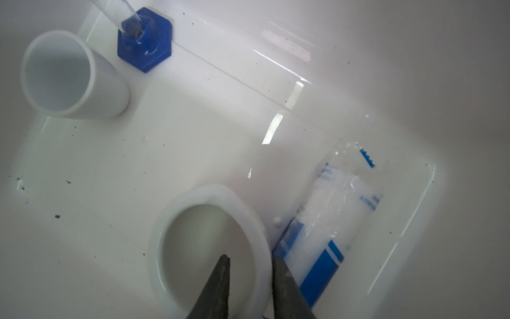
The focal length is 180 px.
<question>Which side of centre would the blue-based cylinder at pixel (145, 41) appear on in a copy of this photo wrongly mirrored left-to-right once, left or right?</question>
<answer>right</answer>
<question>Suppose the image is rotated 180 degrees. Which of the blue-labelled packet at pixel (331, 221) or the cup at pixel (60, 74) would end up nearer the bottom edge?</question>
<answer>the cup</answer>
<question>If the arms must not cross, with one working from the image's left and the other from its right, which object goes to the left arm, the blue-based cylinder at pixel (145, 41) or the cup at pixel (60, 74)?</question>
<answer>the cup</answer>
<question>Which direction, right or left as seen in the image, should the cup at pixel (60, 74) be nudged to get it closer to the blue-labelled packet at pixel (331, 221)?</question>
<answer>right</answer>
